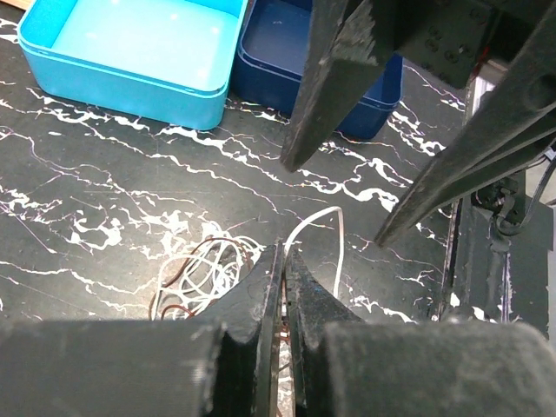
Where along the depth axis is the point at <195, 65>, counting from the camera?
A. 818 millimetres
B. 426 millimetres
B
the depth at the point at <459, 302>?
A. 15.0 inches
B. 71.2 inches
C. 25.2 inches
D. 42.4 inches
A
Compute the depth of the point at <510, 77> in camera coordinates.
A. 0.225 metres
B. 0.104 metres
B
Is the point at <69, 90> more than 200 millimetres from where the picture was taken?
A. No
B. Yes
B
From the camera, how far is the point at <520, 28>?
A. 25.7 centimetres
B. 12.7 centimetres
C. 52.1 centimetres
B
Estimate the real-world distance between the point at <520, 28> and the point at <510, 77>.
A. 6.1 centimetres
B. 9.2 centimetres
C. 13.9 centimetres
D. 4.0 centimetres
D
